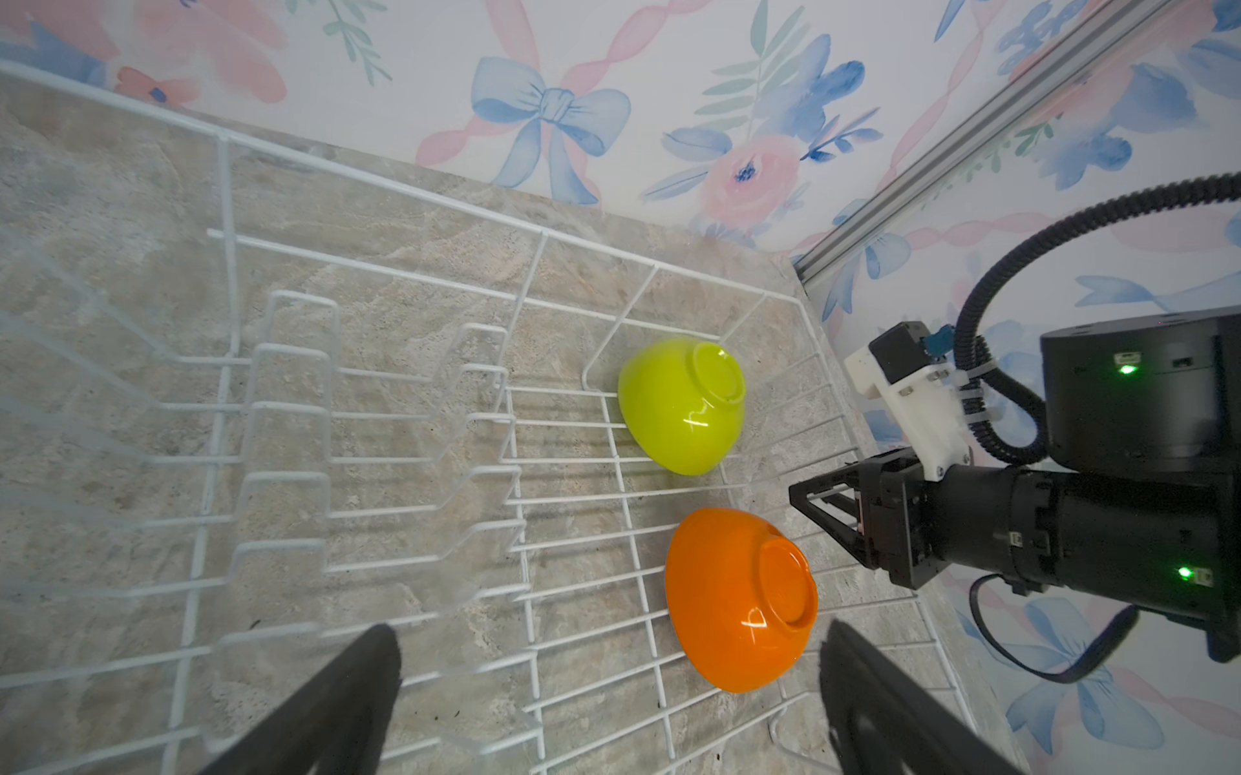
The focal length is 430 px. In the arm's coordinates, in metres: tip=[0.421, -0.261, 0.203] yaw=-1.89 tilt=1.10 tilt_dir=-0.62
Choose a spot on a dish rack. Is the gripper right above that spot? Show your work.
Dish rack: pixel (316, 442)
Where the gripper would land: (431, 671)
Offset right in the image: about -0.084 m
Offset up in the image: about 0.106 m
Image right, in the arm's axes = (cos(yaw), sin(yaw)) = (cos(-1.89), sin(-1.89)) = (-0.314, -0.949)
Image up, in the arm's axes = (-sin(yaw), cos(yaw)) = (0.949, -0.314)
Move = offset right * image right + offset up * image up = -0.084 * (-0.314, -0.949) + 0.106 * (0.949, -0.314) = (0.127, 0.046) m
Goal = tip + move = (0.421, -0.261) + (0.127, 0.046) = (0.548, -0.215) m
Distance to move = sqrt(0.127^2 + 0.046^2) = 0.135 m
Lined up (within 0.02 m)? 0.135 >= 0.02, so no
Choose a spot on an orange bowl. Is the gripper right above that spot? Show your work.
Orange bowl: pixel (743, 593)
Where the gripper would land: (431, 671)
Offset right in the image: about 0.165 m
Offset up in the image: about 0.038 m
Image right, in the arm's axes = (cos(yaw), sin(yaw)) = (cos(-1.89), sin(-1.89)) = (-0.314, -0.949)
Image up, in the arm's axes = (-sin(yaw), cos(yaw)) = (0.949, -0.314)
Move = offset right * image right + offset up * image up = 0.165 * (-0.314, -0.949) + 0.038 * (0.949, -0.314) = (-0.016, -0.169) m
Goal = tip + move = (0.421, -0.261) + (-0.016, -0.169) = (0.405, -0.430) m
Distance to move = sqrt((-0.016)^2 + (-0.169)^2) = 0.170 m
Lined up (within 0.02 m)? 0.170 >= 0.02, so no
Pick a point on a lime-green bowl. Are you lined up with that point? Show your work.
Lime-green bowl: pixel (682, 380)
Where the gripper would land: (431, 671)
Offset right in the image: about 0.130 m
Offset up in the image: about 0.173 m
Image right, in the arm's axes = (cos(yaw), sin(yaw)) = (cos(-1.89), sin(-1.89)) = (-0.314, -0.949)
Image up, in the arm's axes = (-sin(yaw), cos(yaw)) = (0.949, -0.314)
Move = offset right * image right + offset up * image up = 0.130 * (-0.314, -0.949) + 0.173 * (0.949, -0.314) = (0.123, -0.178) m
Goal = tip + move = (0.421, -0.261) + (0.123, -0.178) = (0.544, -0.439) m
Distance to move = sqrt(0.123^2 + (-0.178)^2) = 0.216 m
Lined up (within 0.02 m)? 0.216 >= 0.02, so no
